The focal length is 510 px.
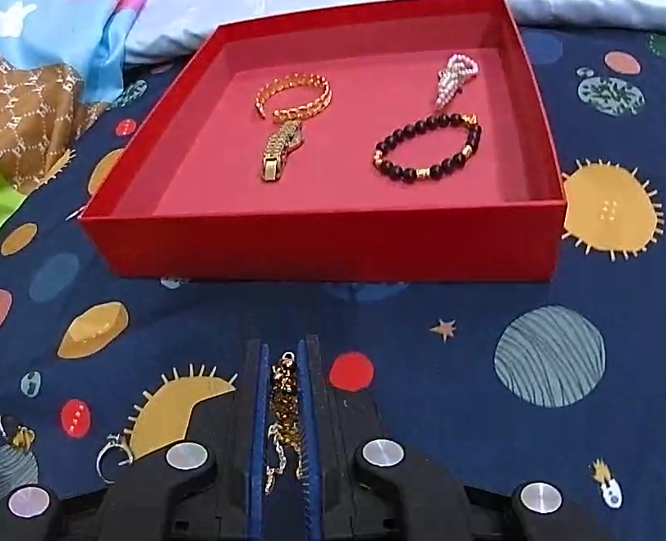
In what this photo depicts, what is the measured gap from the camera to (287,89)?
381 mm

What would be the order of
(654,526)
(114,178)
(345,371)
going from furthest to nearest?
(114,178), (345,371), (654,526)

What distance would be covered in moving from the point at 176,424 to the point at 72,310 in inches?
4.36

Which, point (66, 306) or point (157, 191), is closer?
point (66, 306)

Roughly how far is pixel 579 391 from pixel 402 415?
0.246 ft

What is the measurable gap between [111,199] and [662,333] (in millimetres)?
297

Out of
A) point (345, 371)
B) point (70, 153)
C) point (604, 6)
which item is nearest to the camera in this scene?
point (345, 371)

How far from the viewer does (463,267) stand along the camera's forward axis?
22.6cm

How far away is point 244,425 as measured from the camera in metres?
0.088

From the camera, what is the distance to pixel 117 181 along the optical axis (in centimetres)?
27.8

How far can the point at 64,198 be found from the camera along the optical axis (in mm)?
359

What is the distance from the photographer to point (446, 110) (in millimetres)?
324

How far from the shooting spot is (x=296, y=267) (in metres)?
0.245

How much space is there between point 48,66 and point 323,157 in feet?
1.061

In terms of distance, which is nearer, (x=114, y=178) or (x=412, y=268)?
(x=412, y=268)

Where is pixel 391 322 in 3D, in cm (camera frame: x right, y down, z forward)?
(2.7, 2.4, 23.1)

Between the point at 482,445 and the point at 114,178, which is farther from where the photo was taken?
the point at 114,178

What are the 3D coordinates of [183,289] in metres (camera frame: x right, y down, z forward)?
(-0.081, 0.011, 0.269)

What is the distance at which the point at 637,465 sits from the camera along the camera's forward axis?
0.535 feet

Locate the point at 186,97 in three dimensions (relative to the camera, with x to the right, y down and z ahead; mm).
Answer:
(-107, -127, 348)

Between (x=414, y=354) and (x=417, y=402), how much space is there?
23 mm

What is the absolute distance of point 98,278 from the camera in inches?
11.38

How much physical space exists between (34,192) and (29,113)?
0.272 ft
